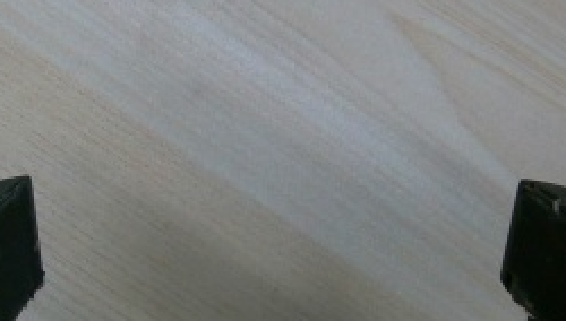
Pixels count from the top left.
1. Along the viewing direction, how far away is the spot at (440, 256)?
Close to 13.9 cm.
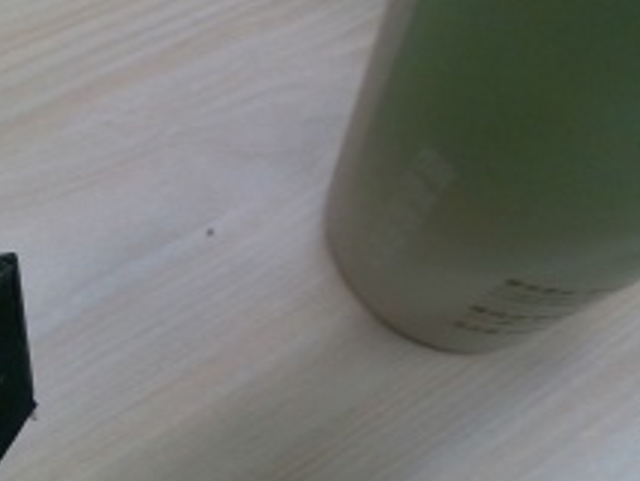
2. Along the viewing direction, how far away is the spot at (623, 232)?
Close to 10.4 cm.
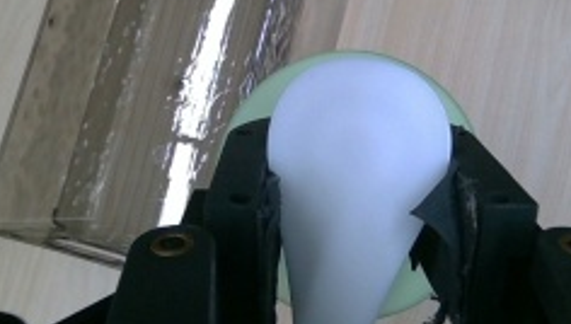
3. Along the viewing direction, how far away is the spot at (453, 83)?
Close to 37.4 cm.
